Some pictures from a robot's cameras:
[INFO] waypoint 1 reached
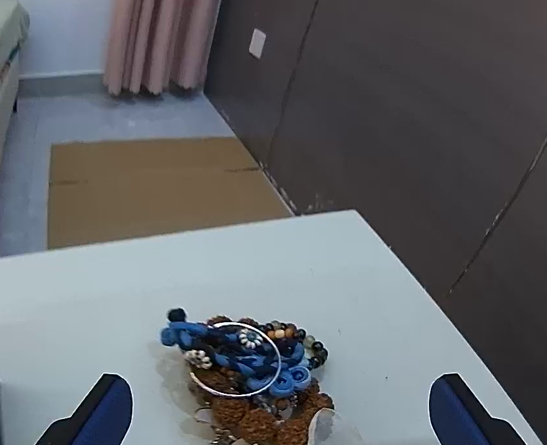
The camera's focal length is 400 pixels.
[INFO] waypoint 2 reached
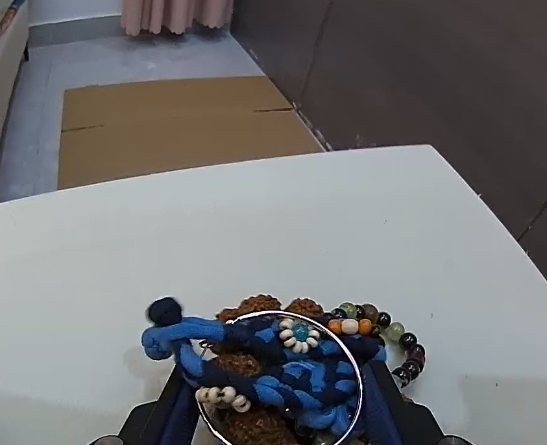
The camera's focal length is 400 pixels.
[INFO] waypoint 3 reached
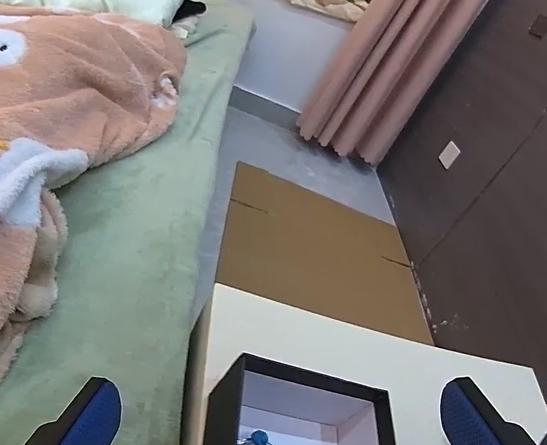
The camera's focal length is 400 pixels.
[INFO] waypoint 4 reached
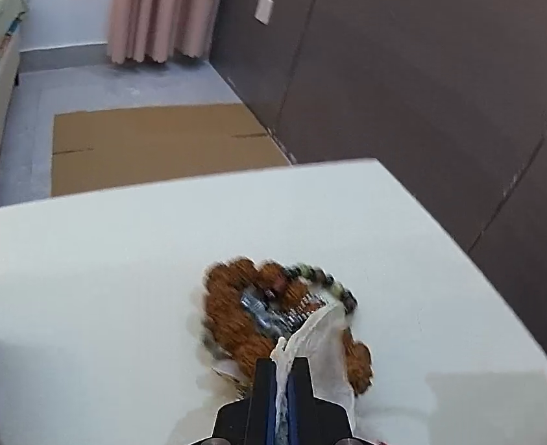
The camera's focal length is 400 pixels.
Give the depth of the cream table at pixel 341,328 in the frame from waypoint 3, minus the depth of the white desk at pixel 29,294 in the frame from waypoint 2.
19.9 cm.
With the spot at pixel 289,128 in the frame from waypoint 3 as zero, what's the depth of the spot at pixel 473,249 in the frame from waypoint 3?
-69.9 cm.
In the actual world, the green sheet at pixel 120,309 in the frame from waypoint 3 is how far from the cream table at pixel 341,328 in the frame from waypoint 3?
19.1 cm.
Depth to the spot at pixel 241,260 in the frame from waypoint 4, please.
21.9 cm.
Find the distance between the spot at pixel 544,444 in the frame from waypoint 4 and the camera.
18.1 cm.
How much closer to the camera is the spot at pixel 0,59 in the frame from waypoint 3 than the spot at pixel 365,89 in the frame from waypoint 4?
58.8 cm.
